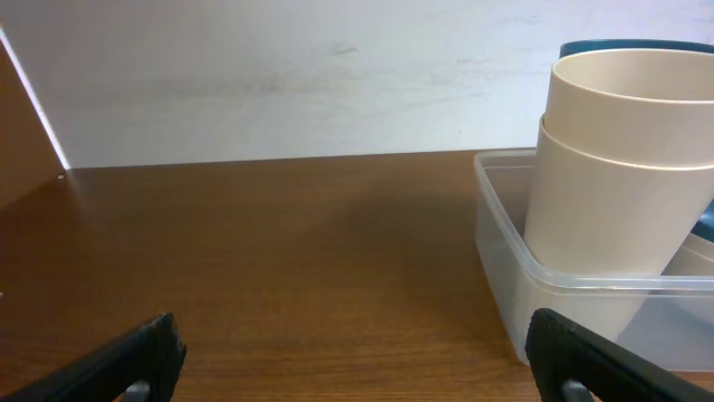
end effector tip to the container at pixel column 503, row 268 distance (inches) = 8.4
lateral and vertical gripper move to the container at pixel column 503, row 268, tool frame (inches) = right: 4.4; down: 3.8
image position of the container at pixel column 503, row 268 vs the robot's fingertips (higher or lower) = higher
